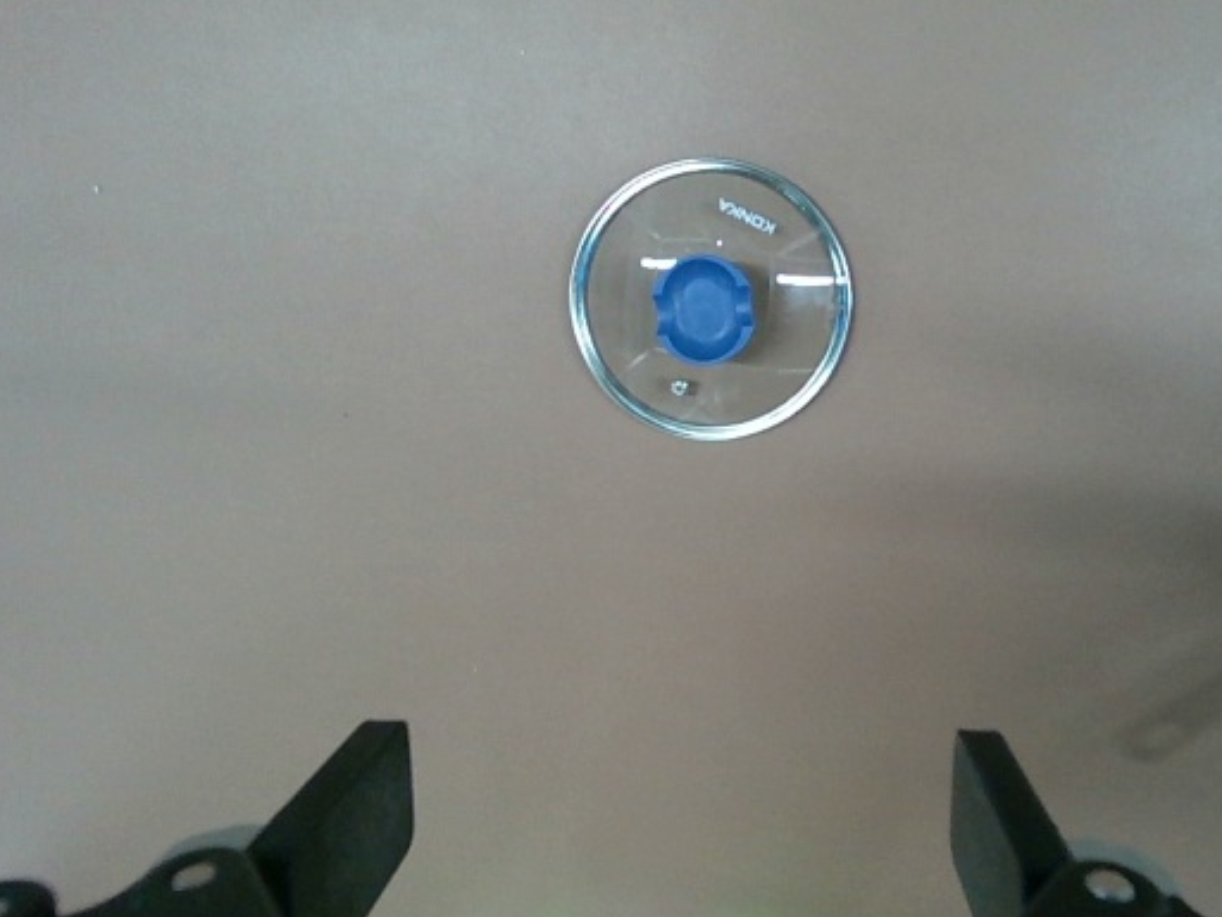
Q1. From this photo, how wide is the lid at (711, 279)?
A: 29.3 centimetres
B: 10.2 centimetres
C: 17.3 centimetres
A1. C

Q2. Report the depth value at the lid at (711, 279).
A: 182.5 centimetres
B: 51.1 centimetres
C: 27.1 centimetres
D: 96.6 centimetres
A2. B

